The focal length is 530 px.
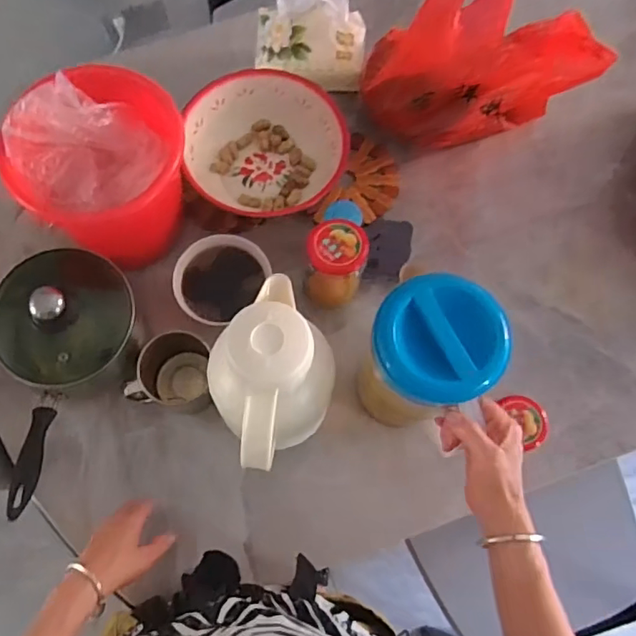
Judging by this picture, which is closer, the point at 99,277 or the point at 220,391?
the point at 220,391

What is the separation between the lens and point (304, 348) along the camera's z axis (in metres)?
0.468

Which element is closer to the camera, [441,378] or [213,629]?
[213,629]

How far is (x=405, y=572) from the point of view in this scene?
4.184 feet

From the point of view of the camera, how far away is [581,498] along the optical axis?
1016 millimetres

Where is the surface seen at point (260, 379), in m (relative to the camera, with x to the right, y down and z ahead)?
(-0.052, 0.055, 0.456)

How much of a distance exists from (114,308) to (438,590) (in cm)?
72.6

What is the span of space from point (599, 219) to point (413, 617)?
971 millimetres

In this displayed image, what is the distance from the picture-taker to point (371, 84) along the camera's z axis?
2.432ft

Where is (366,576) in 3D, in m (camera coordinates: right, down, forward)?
(0.119, 0.647, 1.272)

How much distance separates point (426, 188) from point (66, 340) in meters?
0.535

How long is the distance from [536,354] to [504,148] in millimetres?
320

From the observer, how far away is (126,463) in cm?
65.4

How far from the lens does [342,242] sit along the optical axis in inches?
25.42

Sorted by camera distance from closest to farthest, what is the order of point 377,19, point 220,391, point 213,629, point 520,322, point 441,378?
point 213,629, point 441,378, point 220,391, point 520,322, point 377,19

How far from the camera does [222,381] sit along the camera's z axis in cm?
53.5

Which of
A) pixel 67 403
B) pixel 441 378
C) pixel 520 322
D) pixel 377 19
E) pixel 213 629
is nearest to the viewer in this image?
pixel 213 629

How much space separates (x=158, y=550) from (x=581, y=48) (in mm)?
650

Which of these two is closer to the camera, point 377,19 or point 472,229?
point 472,229

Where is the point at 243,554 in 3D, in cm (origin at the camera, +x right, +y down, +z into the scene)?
(-9.3, 29.3, 62.1)

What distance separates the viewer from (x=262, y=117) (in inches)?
31.54

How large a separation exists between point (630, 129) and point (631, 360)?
1.160 feet

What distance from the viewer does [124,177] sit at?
65.3 cm
